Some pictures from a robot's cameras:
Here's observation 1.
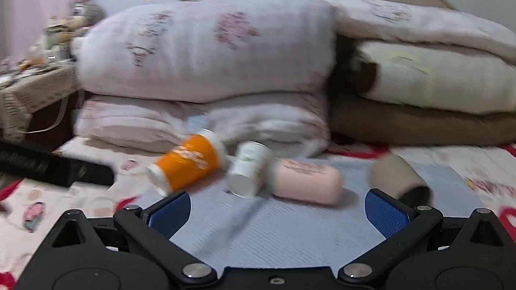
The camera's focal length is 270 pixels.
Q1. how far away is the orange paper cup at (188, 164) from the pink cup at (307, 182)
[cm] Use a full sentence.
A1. Taking depth into account, the pink cup at (307, 182) and the orange paper cup at (188, 164) are 20.6 centimeters apart.

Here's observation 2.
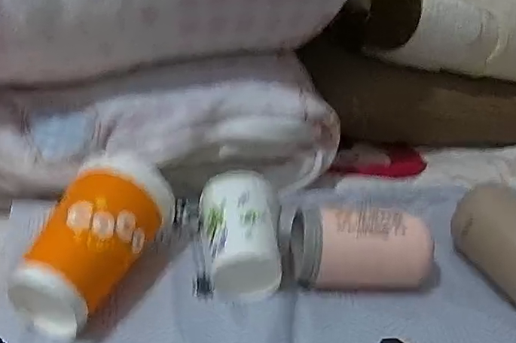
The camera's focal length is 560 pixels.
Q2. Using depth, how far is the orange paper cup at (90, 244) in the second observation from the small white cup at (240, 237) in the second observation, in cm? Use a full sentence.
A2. The distance of the orange paper cup at (90, 244) in the second observation from the small white cup at (240, 237) in the second observation is about 11.0 centimeters.

